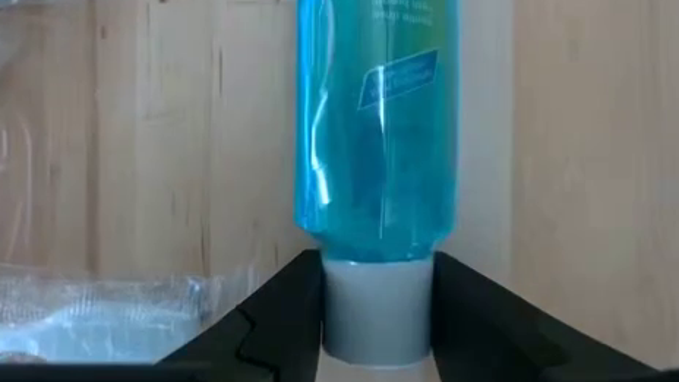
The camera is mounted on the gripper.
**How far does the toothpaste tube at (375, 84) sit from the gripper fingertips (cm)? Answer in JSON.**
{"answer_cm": 4.4}

